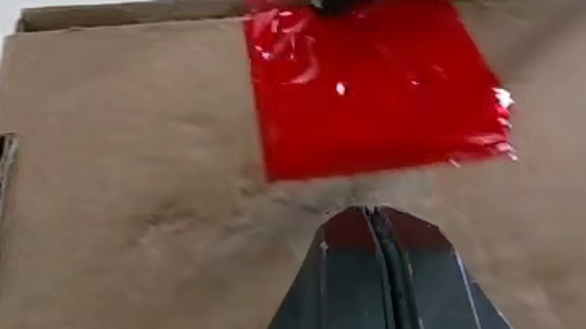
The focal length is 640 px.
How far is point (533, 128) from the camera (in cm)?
12.3
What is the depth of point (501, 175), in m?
0.117
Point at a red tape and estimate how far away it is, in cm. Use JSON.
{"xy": [384, 86], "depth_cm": 12.5}
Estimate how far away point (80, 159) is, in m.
0.112
